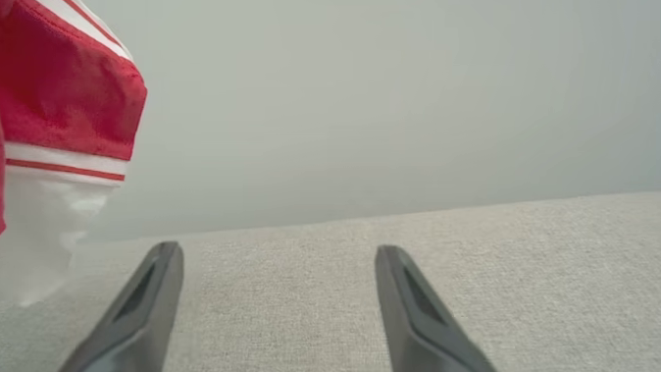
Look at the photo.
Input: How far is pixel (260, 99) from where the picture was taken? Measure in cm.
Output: About 62.1 centimetres.
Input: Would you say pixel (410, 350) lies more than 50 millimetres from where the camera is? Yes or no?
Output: Yes.
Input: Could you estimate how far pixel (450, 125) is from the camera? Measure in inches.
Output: About 25.1 inches.
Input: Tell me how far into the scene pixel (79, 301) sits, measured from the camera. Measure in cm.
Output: About 35.4 centimetres.
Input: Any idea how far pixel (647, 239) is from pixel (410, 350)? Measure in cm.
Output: About 36.8 centimetres.
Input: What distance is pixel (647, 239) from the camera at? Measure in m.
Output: About 0.379 metres.
